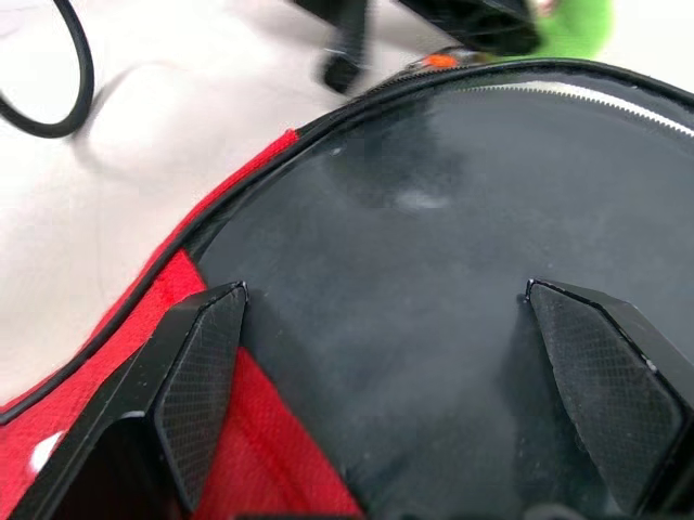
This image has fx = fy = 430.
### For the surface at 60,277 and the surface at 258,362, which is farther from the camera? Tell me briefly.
The surface at 60,277 is the more distant one.

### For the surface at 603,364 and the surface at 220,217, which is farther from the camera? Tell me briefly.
The surface at 220,217 is the more distant one.

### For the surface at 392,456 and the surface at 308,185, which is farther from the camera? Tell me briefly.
The surface at 308,185 is the more distant one.

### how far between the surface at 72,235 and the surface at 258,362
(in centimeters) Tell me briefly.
Looks like 7.8 cm.

